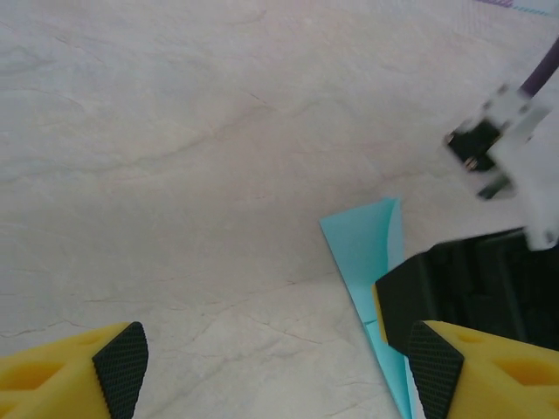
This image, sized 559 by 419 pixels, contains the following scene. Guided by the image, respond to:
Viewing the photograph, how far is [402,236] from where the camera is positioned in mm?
329

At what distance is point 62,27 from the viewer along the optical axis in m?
0.328

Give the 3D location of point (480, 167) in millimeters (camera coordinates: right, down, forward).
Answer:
(107, -22, 176)

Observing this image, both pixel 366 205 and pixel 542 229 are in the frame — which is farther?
pixel 366 205

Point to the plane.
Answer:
[362, 248]

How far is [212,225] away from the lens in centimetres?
28.5

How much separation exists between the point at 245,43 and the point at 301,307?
0.291m

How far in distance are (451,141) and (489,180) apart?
29 mm

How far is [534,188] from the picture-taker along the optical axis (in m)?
0.155

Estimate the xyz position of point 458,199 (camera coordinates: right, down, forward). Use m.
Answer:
(0.197, -0.012, 0.366)

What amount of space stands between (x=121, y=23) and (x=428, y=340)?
15.67 inches

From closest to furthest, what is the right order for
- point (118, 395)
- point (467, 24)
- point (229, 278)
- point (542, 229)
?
point (118, 395) < point (542, 229) < point (229, 278) < point (467, 24)

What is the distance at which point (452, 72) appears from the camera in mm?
458

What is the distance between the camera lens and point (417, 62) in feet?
1.467

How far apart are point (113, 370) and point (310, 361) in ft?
0.687

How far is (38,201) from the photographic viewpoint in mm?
258

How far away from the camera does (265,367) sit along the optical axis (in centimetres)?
25.0

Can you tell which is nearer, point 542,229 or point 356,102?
point 542,229
